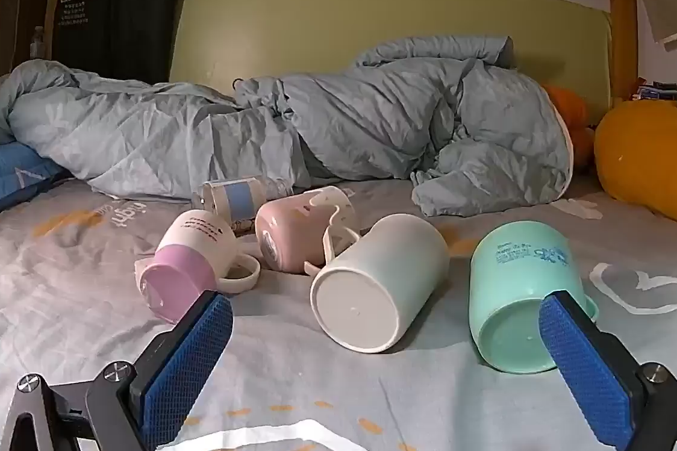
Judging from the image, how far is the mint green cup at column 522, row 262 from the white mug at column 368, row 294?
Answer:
0.106 m
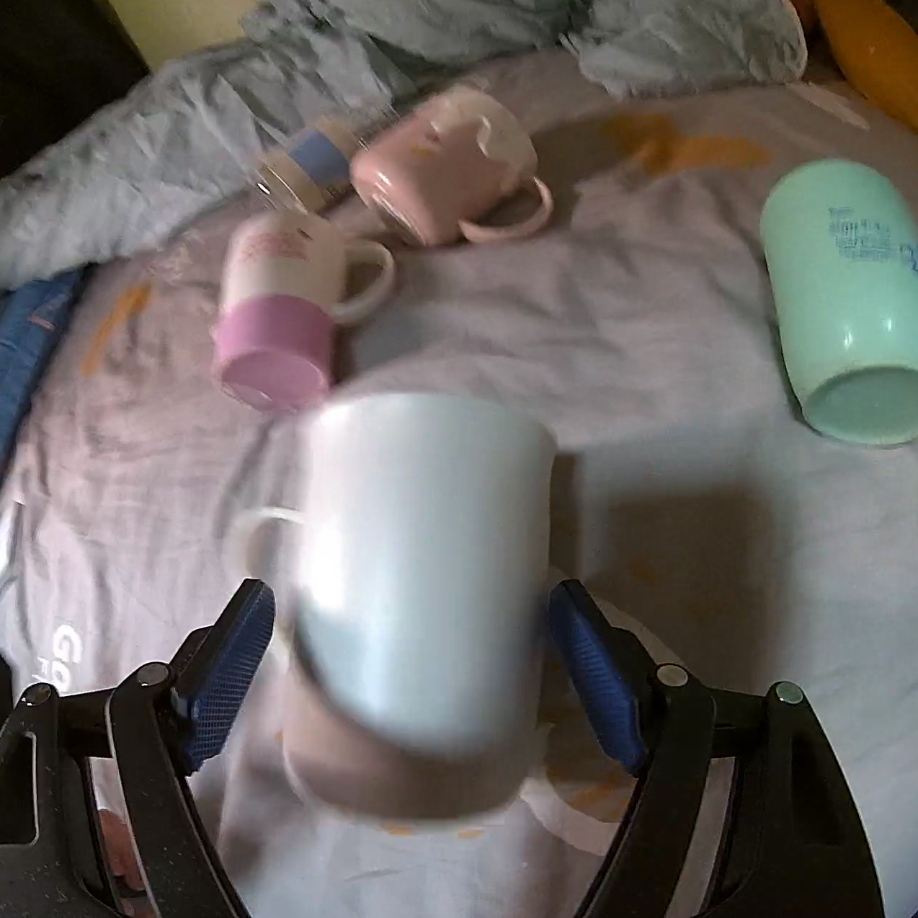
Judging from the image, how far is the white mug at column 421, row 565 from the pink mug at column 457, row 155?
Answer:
0.219 m
